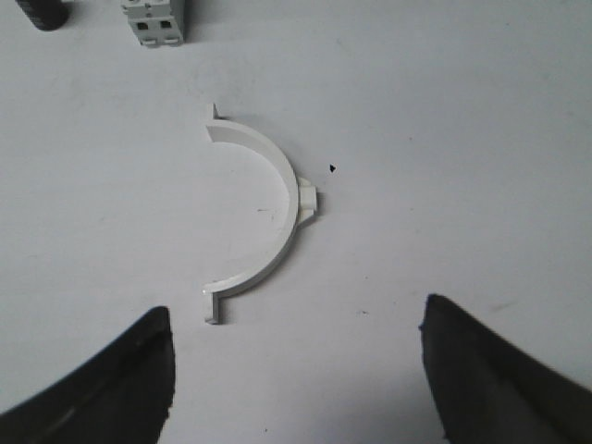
Give the horizontal offset in the image from the fingertips to the white clamp @ (227, 131). (Unit: cm)
Maybe 5.1 centimetres to the left.
How far does the hand have to reach forward to get level with the black cylinder in cm?
Around 29.7 centimetres to go.
how do i move the hand so it points straight at the black cylinder, left/right and up/down
(Unit: cm)
Roughly 19.9 centimetres to the left and 8.9 centimetres up.
Along the approach direction, how far is the white clamp @ (227, 131) past the fingertips in cm?
21.9 centimetres forward.
